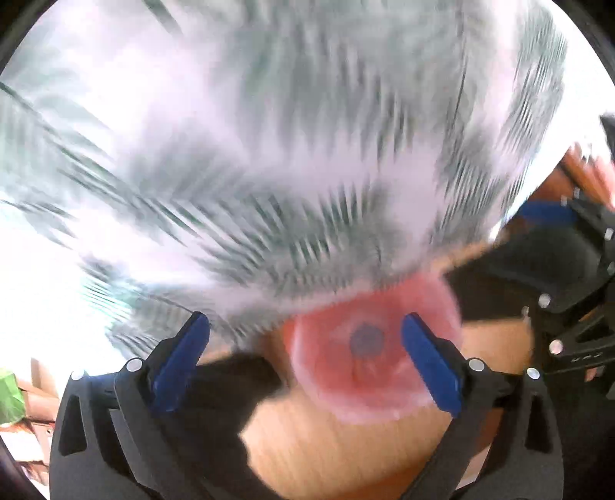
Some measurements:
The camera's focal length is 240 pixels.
Do you see a wooden floor anywhere? Answer yes or no. Answer: yes
From where this photo was taken, how far away is the pink trash bin in inches? Write "skip" for anything that's not in the picture. Answer: Close to 20.5 inches.
the depth at pixel (197, 271) in inches? Answer: It's about 5.6 inches away.
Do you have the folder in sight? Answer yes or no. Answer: no
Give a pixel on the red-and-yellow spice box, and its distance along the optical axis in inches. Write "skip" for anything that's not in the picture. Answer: skip
Can you measure pixel (442, 382) to pixel (143, 115) in inches? Answer: Approximately 5.3 inches.
